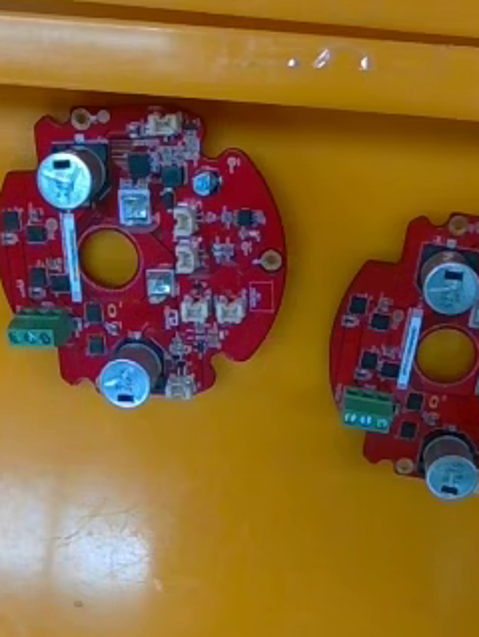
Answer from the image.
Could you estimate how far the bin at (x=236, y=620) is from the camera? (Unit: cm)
Around 30.1 cm.
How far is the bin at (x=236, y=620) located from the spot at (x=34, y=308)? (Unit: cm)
Around 14.5 cm.
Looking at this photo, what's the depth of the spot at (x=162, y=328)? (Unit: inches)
Around 9.7 in.
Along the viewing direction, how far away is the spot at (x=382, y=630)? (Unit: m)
Around 0.304 m.
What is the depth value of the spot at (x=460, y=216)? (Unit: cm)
Around 24.2 cm.
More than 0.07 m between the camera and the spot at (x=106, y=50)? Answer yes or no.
Yes.
